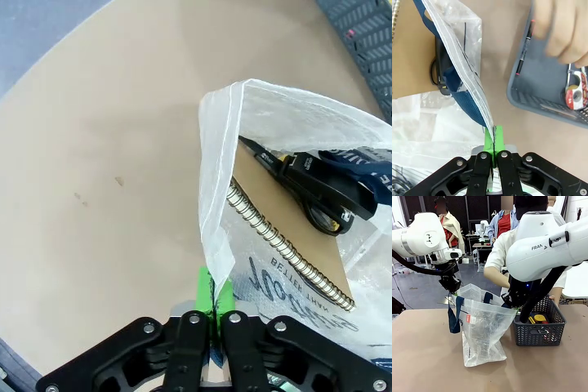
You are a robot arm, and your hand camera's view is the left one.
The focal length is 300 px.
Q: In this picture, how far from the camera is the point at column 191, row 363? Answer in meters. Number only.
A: 0.082
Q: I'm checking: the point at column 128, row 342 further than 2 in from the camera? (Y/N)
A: Y
